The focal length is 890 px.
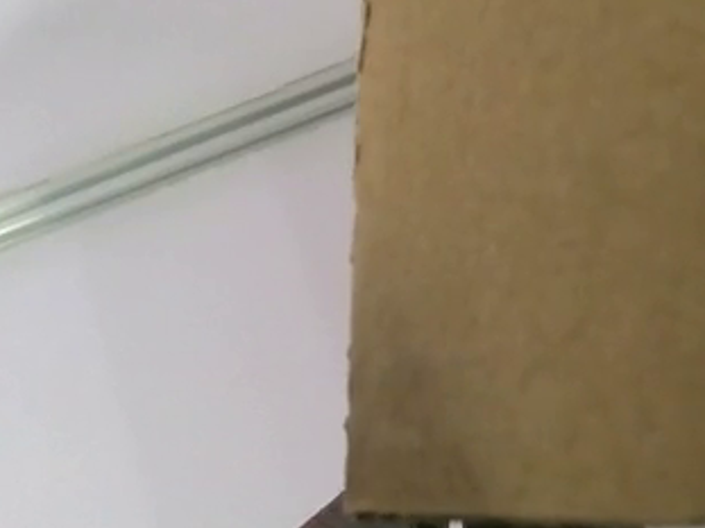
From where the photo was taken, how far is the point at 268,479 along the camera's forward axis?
0.70 m

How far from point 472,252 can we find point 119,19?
2.019 feet

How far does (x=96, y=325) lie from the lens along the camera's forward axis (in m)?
0.76

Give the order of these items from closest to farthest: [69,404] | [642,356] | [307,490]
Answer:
[642,356], [307,490], [69,404]

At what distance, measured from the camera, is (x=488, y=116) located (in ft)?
0.21

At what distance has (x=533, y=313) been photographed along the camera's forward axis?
6.2 cm

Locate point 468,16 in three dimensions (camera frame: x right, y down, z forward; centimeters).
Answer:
(0.9, -1.8, 6.6)

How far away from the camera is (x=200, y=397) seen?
726 mm

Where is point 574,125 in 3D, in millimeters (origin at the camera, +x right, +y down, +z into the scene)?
(15, -10, 61)

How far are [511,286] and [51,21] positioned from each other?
2.010 feet

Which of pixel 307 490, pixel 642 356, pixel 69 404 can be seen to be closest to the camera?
pixel 642 356

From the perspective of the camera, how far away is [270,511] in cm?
68.9

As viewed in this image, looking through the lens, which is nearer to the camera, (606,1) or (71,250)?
(606,1)

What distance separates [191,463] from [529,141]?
2.240ft

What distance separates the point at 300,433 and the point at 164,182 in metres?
0.25

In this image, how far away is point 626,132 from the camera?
0.192ft

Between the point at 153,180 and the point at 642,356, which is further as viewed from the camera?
the point at 153,180

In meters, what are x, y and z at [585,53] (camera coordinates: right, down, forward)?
(0.016, -0.015, 0.060)

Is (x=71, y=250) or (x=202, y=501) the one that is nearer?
(x=202, y=501)

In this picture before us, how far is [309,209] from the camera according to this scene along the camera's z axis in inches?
29.80

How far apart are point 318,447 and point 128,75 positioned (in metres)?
0.32

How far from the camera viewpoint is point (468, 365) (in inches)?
2.57

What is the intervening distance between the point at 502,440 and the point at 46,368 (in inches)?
29.17
